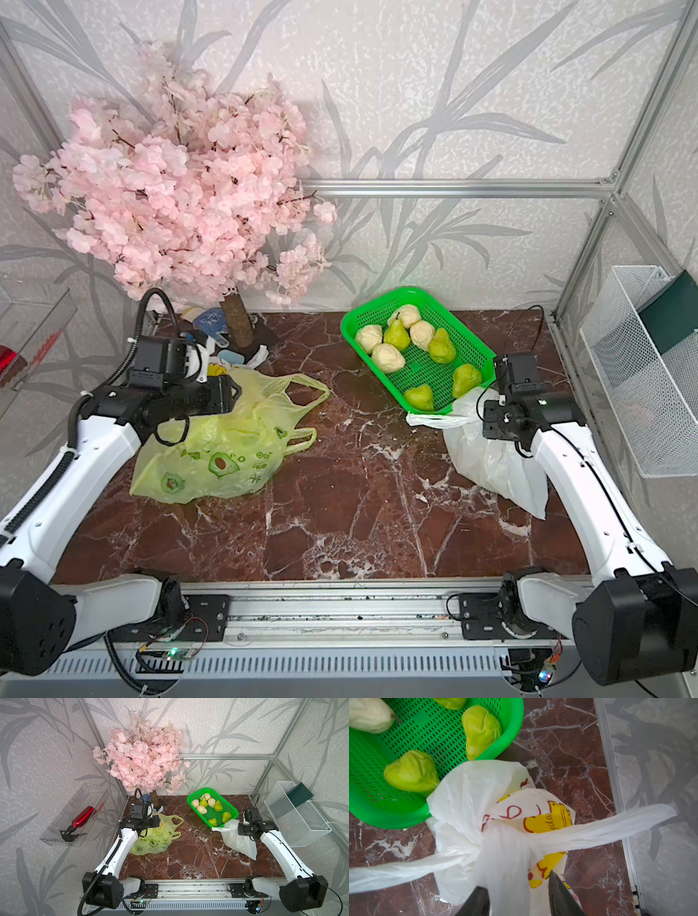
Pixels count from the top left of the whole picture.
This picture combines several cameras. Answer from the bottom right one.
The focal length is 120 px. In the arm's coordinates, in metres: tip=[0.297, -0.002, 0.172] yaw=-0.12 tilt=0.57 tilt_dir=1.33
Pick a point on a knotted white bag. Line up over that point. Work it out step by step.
Knotted white bag: pixel (465, 788)
Where the gripper would land: (514, 841)
Error right in the picture ≈ -0.046 m
Error up in the picture ≈ 0.066 m
Picture right, in the arm's axes = (cos(yaw), sin(yaw)) = (cos(-0.12), sin(-0.12)) = (0.993, -0.120)
Picture up, in the arm's axes = (-sin(yaw), cos(yaw)) = (0.120, 0.993)
Move = error right · picture right + error up · picture up = -0.046 · (0.993, -0.120) + 0.066 · (0.120, 0.993) = (-0.038, 0.071) m
Target = tip + move = (0.297, -0.002) + (-0.038, 0.071) = (0.259, 0.069) m
Distance to move = √((-0.038)² + 0.071²) = 0.081 m
Lined up to begin with (within 0.02 m)? 0.081 ≥ 0.02, so no
